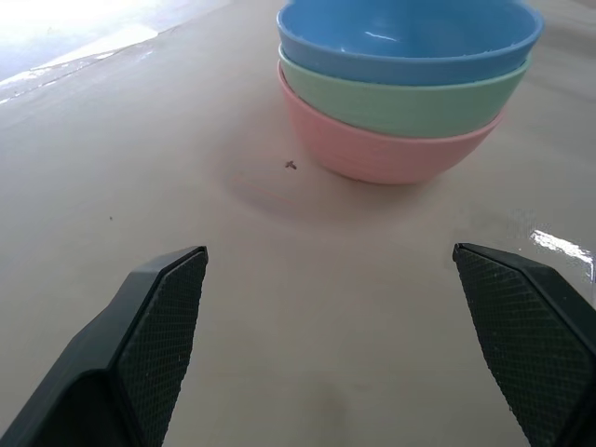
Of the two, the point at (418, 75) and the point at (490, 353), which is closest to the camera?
Comparing how far the point at (418, 75) and the point at (490, 353) are from the camera, the nearer is the point at (490, 353).

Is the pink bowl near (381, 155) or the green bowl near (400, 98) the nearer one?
Comparing the pink bowl near (381, 155) with the green bowl near (400, 98), the nearer to the camera is the green bowl.

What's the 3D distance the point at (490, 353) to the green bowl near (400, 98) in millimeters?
The distance from the point at (490, 353) to the green bowl near (400, 98) is 109 millimeters.

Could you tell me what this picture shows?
A gripper's two black fingers point toward a stack of blue, green and pink bowls on a pale, shiny surface.

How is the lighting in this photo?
It is bright, with glare reflecting off parts of the shiny surface.

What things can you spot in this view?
Three stacked bowls, two black gripper fingers, a pale surface

